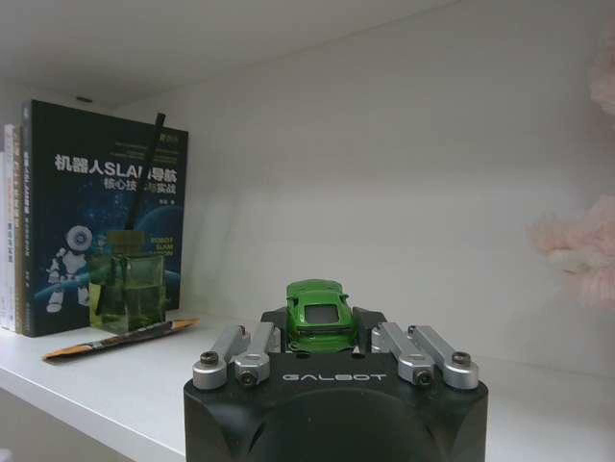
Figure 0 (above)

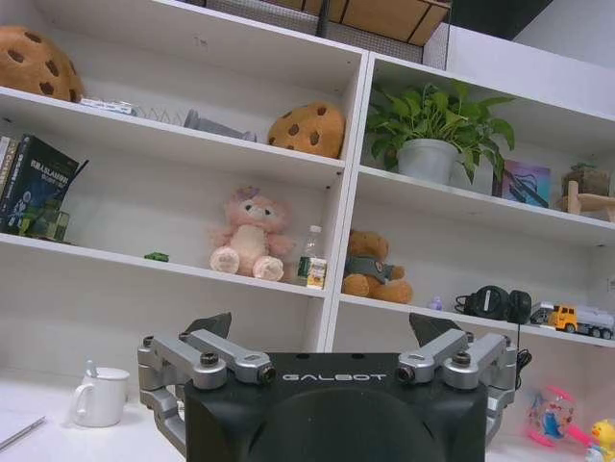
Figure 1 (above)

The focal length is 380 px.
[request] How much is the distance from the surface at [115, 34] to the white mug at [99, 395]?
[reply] 1031 millimetres
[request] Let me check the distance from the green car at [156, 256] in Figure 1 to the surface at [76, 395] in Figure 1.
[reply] 352 millimetres
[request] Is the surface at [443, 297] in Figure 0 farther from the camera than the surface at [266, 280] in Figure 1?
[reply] Nope
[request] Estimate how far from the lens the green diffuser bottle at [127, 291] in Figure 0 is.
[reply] 400 millimetres
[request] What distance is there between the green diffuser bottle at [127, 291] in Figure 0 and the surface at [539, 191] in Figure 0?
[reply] 403 millimetres
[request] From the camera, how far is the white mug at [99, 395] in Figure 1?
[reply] 742 millimetres
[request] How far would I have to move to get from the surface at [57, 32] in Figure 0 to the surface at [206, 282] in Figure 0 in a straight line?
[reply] 330 millimetres
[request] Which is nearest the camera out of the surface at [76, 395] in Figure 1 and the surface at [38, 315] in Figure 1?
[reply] The surface at [76, 395] in Figure 1
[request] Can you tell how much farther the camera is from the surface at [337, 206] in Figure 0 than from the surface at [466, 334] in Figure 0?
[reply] 69 millimetres
